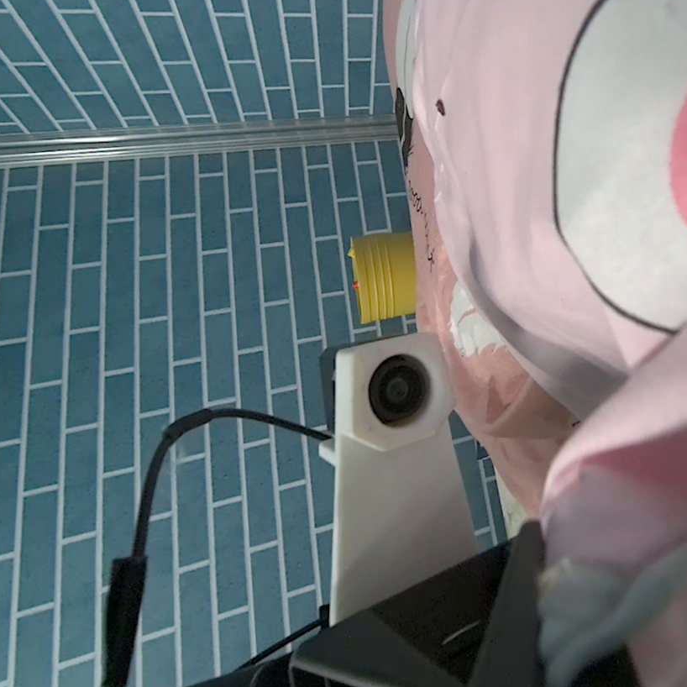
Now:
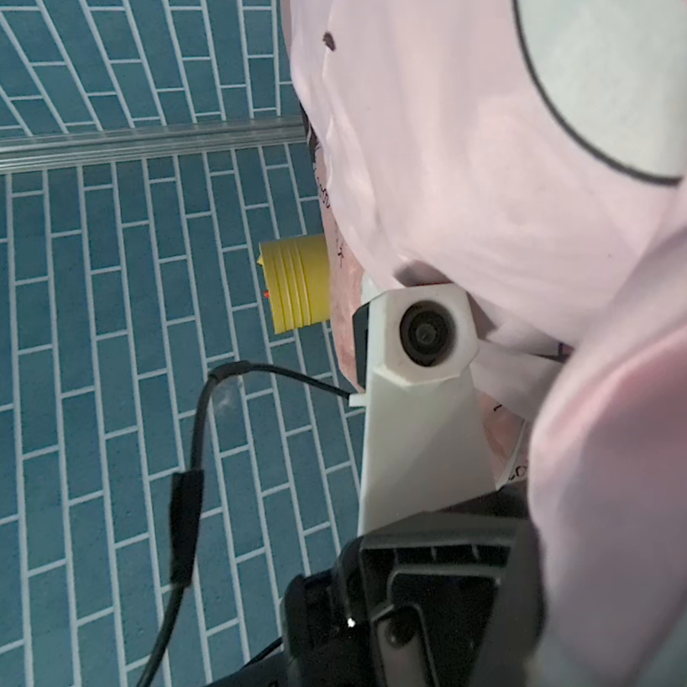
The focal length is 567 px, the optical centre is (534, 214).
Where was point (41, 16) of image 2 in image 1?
[174, 20]
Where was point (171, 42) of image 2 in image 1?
[282, 45]
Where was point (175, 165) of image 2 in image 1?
[277, 157]
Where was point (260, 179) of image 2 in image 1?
[352, 173]
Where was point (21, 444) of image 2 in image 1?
[139, 403]
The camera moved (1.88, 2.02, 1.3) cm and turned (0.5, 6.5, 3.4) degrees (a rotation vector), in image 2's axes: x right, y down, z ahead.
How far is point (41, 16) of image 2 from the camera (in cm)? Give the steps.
In image 1: (174, 20)
Lens distortion: small, but non-square pixels can throw off triangulation
Depth ≈ 66.3 cm
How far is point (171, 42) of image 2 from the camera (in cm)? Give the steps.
In image 1: (282, 45)
Lens distortion: small, but non-square pixels can throw off triangulation
Depth ≈ 76.3 cm
